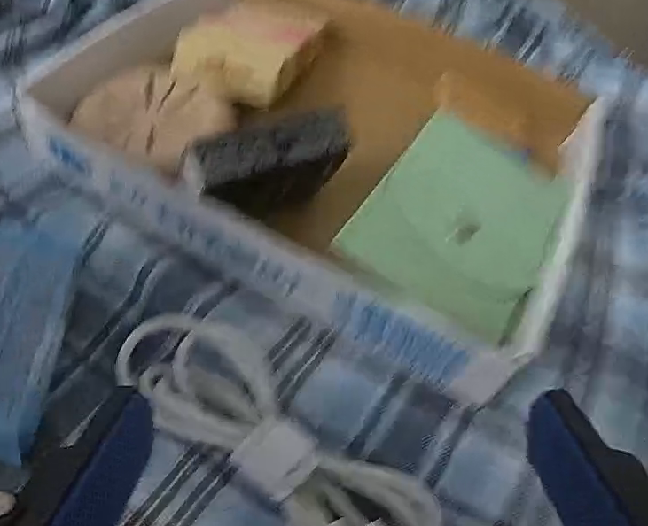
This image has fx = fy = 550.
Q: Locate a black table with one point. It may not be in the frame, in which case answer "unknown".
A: unknown
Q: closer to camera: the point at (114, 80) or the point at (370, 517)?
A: The point at (370, 517)
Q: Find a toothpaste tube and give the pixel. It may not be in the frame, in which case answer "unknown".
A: unknown
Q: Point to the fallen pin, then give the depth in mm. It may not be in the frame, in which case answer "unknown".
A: unknown
